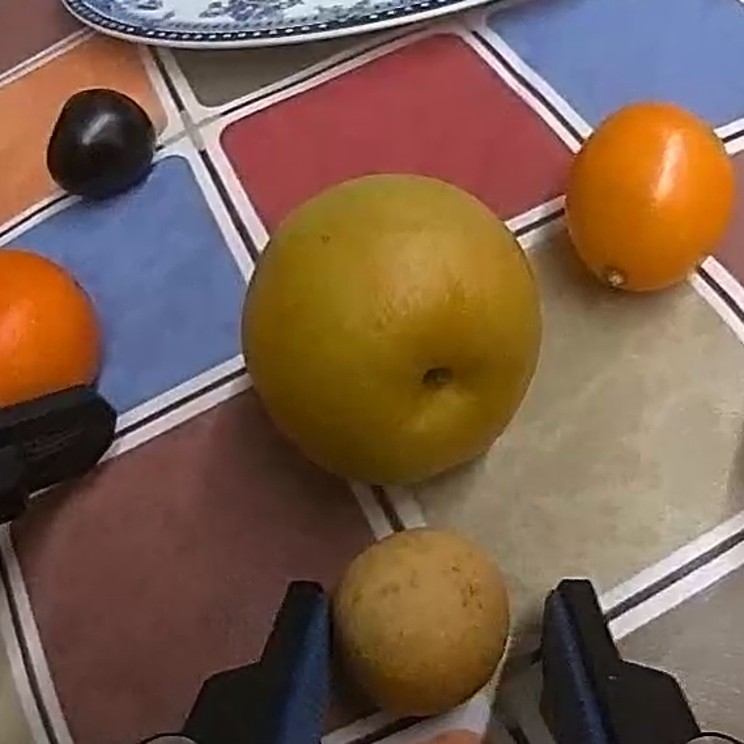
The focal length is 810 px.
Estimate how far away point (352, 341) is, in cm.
10.9
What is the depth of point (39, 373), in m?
0.138
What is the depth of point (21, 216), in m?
0.188
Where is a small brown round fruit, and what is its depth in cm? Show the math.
Location: (422, 617)
Edge pixels: (421, 528), (421, 714)
Apparent span = 714 - 528 = 186 px
Physical span ≈ 2.7 cm
Distance from the camera = focal length × physical span / apparent span = 810 × 2.7 / 186 = 11.8 cm
